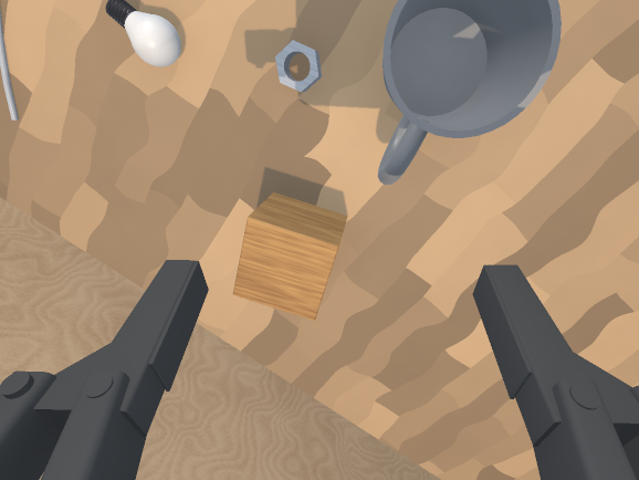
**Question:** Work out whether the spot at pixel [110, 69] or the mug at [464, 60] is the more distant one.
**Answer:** the spot at pixel [110, 69]

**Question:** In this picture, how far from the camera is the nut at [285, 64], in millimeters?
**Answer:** roughly 232 millimeters

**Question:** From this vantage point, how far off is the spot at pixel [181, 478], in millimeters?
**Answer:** roughly 420 millimeters

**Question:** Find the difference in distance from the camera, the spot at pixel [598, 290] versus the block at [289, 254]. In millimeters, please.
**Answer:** roughly 36 millimeters

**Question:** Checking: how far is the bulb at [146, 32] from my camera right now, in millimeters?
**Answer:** roughly 220 millimeters

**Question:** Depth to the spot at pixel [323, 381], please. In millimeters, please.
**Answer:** roughly 342 millimeters

